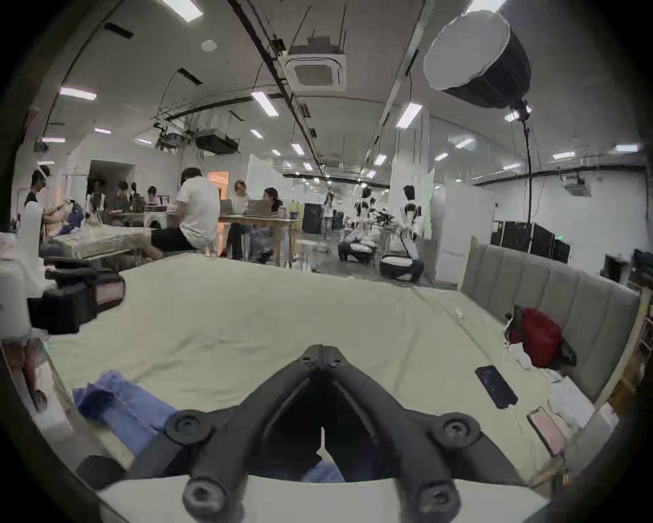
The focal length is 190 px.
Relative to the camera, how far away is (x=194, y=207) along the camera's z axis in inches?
54.16

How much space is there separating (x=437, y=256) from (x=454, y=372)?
2938mm

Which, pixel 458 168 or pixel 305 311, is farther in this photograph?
pixel 458 168

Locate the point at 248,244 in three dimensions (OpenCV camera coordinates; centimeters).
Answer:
(-118.3, -25.9, 277.8)

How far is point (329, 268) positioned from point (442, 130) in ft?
21.735

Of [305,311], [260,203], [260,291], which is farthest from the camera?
[260,203]

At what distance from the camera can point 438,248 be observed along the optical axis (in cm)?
289.9

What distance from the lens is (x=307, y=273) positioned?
1.162 m

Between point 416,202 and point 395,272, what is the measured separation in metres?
1.171

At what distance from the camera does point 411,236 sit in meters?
2.958

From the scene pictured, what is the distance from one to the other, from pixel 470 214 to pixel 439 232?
0.635 metres

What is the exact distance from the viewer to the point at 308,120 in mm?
6457

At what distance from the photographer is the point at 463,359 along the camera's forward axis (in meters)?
0.442

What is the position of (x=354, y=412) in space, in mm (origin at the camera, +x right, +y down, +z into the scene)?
(11, 60, 61)

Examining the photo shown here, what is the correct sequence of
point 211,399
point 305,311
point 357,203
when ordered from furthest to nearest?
point 357,203 > point 305,311 > point 211,399

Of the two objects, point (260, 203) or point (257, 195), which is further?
point (257, 195)

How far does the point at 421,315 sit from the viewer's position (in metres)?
0.736

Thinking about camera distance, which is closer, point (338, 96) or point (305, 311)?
point (305, 311)

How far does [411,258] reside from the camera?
2.957 meters

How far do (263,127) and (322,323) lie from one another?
8.582 metres

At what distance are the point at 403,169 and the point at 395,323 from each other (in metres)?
6.032

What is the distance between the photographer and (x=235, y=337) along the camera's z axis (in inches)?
18.27

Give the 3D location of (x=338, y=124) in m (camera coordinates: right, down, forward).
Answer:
(0.494, -5.463, 6.443)
